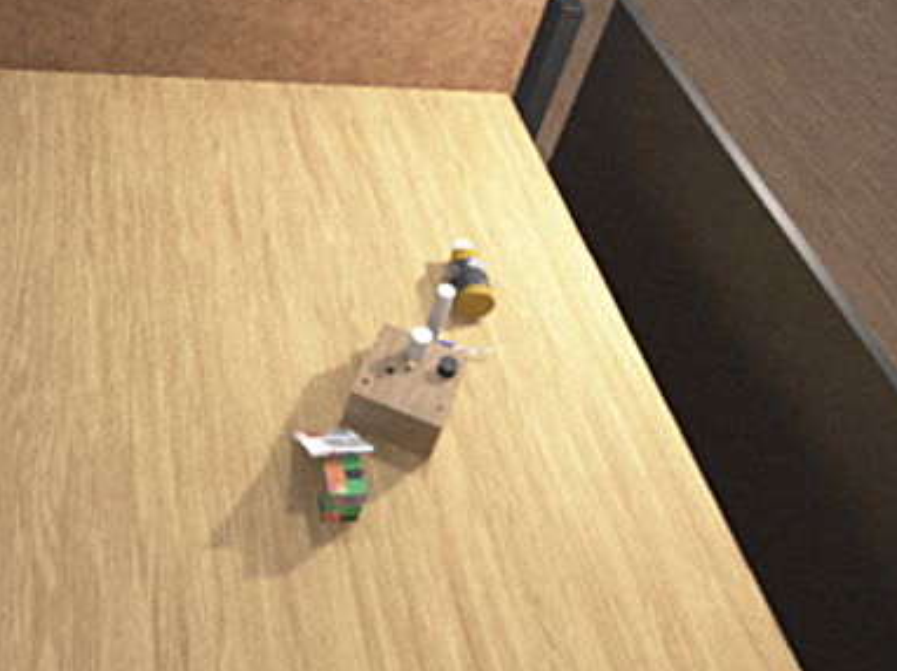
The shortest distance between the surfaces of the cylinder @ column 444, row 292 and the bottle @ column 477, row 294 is 37 millimetres.
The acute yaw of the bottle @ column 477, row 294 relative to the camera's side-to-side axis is 79 degrees.
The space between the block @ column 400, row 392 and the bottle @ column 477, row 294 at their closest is 114 millimetres.
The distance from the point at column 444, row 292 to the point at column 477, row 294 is 77 millimetres.
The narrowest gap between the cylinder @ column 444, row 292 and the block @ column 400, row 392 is 61 millimetres.
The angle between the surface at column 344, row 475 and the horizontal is 0 degrees.
